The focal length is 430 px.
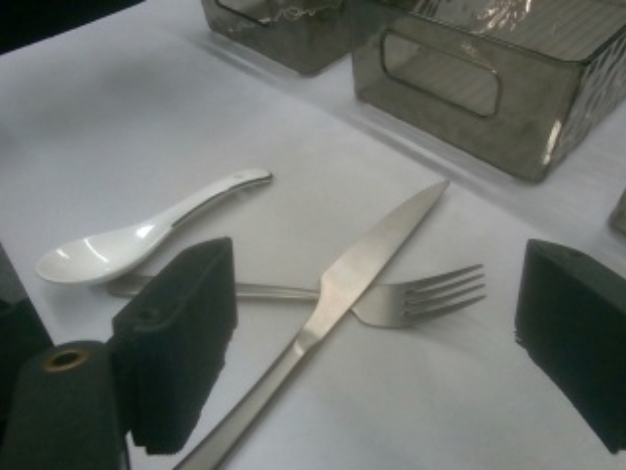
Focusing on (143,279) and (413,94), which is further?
(413,94)

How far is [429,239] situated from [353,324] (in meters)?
0.06

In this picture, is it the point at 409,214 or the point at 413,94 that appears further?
the point at 413,94

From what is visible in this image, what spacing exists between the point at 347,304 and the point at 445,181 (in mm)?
102

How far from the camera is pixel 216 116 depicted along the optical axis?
1.068 ft

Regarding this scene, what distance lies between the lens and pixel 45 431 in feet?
0.17

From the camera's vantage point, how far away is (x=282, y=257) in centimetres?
23.2

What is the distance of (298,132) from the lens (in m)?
0.30

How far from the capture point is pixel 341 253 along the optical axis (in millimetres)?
228

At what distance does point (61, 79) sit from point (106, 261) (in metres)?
0.25

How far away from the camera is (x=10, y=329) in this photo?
1.199 ft

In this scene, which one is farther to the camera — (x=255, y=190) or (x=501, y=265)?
(x=255, y=190)

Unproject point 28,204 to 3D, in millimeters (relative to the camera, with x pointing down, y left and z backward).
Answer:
(-20, 186, -289)

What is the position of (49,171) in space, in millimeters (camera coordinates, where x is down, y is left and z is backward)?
(-45, 184, -308)

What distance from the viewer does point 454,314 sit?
0.20 metres

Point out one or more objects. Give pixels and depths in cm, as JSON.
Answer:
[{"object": "knife", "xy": [333, 294], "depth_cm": 20.8}, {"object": "white spoon", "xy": [118, 245], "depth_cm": 23.6}, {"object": "fork", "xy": [413, 294], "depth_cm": 20.3}]

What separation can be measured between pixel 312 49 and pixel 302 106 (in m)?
0.05

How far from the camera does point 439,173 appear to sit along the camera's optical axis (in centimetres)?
25.7
